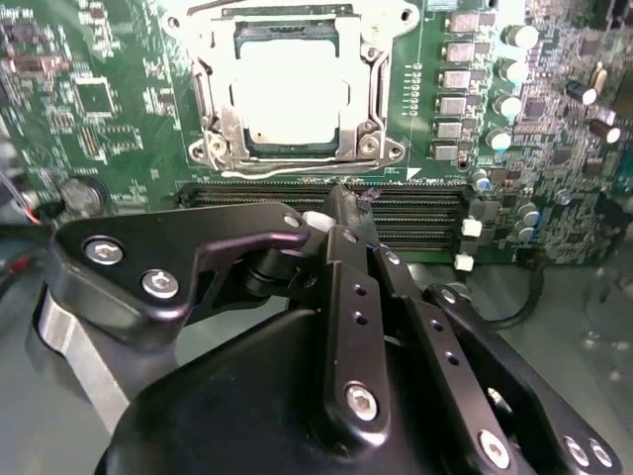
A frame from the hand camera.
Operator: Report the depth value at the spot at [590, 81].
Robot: 0.159 m
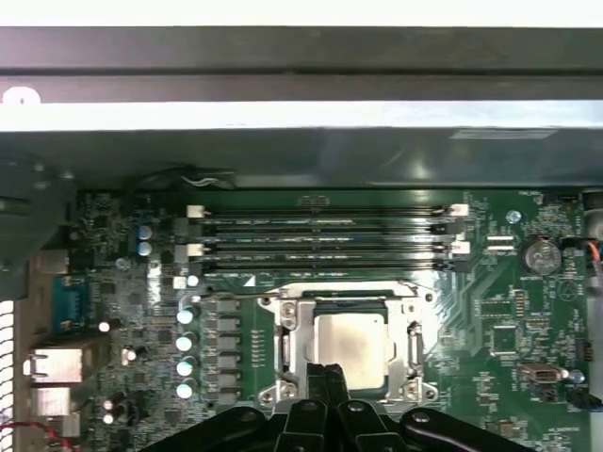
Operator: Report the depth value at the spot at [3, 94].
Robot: 0.067 m
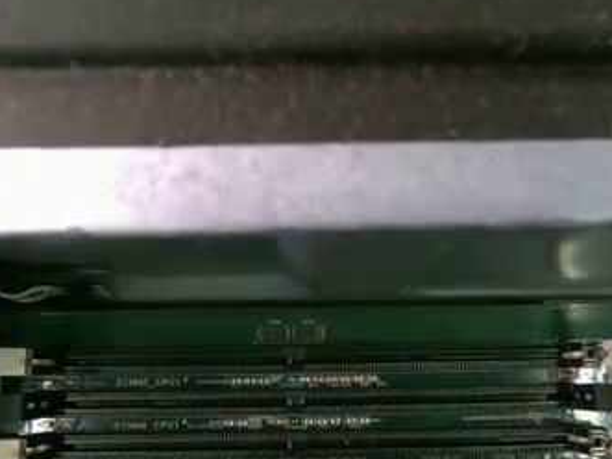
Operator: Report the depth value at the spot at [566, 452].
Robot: 0.178 m
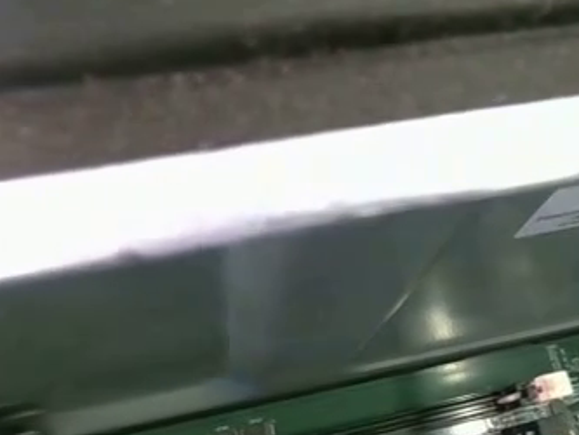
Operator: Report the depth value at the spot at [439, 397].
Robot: 0.179 m
